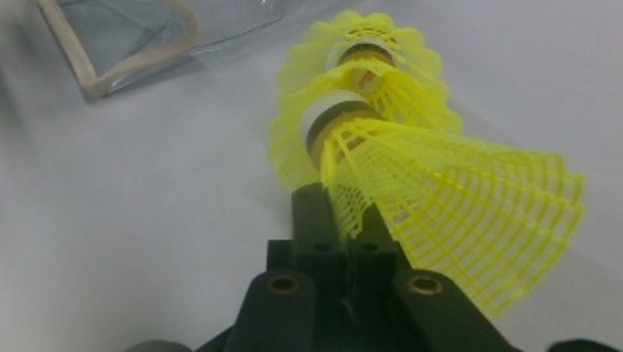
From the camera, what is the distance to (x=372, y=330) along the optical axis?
2.94 inches

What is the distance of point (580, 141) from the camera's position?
0.183 m

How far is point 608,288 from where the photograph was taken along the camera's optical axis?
0.461 feet

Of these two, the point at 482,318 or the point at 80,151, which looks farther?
the point at 80,151

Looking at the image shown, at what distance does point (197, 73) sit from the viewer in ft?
0.761

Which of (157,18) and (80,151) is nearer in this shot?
(80,151)

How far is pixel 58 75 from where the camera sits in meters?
0.241

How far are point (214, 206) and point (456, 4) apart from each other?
0.196 m

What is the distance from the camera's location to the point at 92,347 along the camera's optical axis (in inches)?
5.35

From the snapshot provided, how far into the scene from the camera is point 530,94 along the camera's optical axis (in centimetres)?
20.5

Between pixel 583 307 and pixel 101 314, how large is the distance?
0.164 meters

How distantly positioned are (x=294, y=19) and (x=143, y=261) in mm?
176

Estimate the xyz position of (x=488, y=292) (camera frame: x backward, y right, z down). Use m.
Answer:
(-0.120, 0.051, 0.034)

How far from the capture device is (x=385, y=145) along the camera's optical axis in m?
0.098

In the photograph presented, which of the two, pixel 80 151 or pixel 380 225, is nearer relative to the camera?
pixel 380 225

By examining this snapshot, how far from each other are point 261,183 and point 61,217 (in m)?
0.088

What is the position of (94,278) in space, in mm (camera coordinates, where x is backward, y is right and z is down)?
(-153, -83, 39)

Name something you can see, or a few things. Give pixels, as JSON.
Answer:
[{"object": "yellow shuttlecock", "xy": [448, 193]}]
